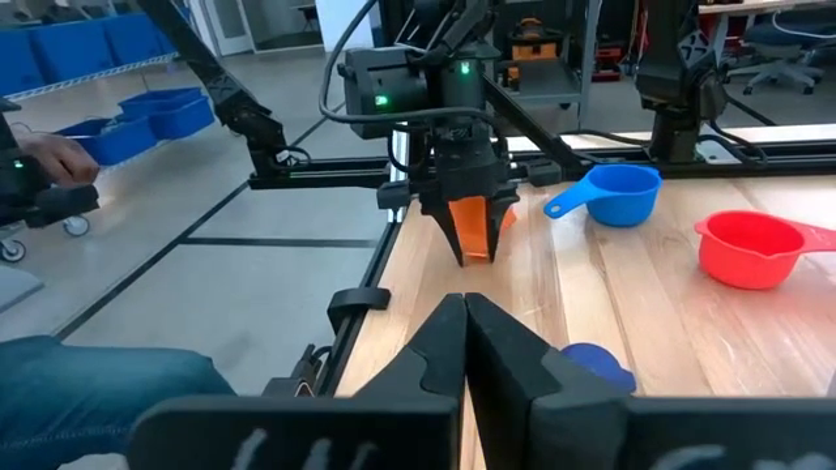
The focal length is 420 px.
**Tell me the gap between the fingertips and the red measuring cup.**
Approx. 0.362 meters

